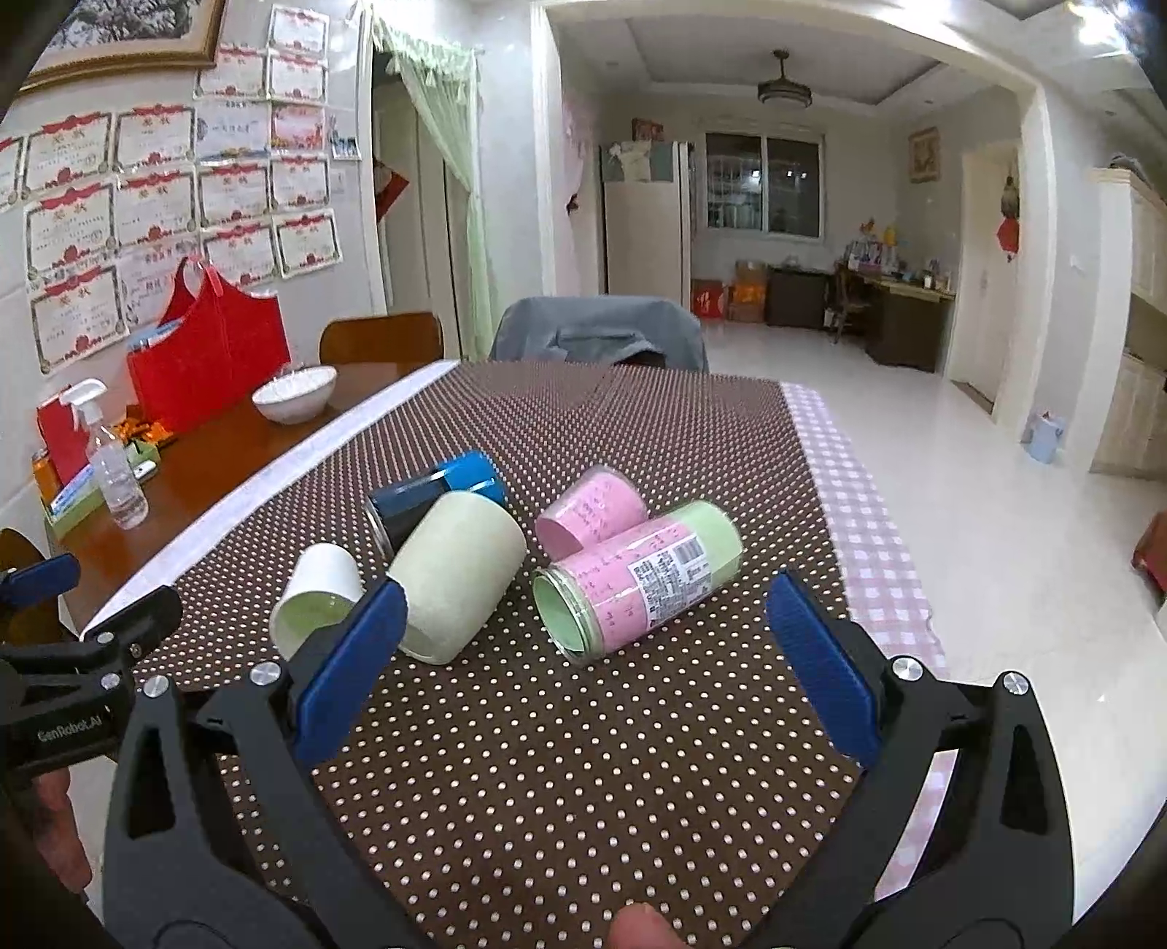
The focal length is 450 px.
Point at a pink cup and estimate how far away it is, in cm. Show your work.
Position in the image: (602, 505)
Opposite edges: (535, 533), (634, 487)
Span in the image = sqrt((634 - 535)^2 + (533 - 487)^2) = 109 px
True span ≈ 8.3 cm
Depth = focal length * true span / span in the image = 450 * 8.3 / 109 = 34.3 cm
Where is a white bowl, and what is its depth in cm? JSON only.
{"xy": [297, 396], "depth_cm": 62.3}
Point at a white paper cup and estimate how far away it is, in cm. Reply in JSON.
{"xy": [326, 588], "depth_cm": 23.2}
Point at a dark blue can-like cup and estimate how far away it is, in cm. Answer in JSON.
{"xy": [394, 509], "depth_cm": 32.6}
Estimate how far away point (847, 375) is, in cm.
285.9
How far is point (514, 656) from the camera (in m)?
0.273
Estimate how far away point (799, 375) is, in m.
2.851
